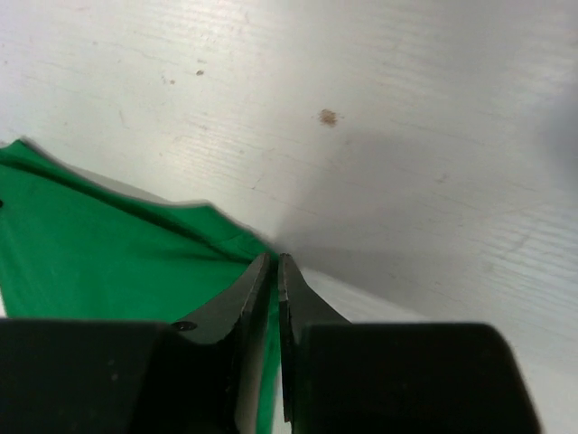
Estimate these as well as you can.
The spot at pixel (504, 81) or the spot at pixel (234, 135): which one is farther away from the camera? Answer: The spot at pixel (234, 135).
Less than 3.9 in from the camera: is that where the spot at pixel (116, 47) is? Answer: Nope.
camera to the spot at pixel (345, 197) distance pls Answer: 5.2 in.
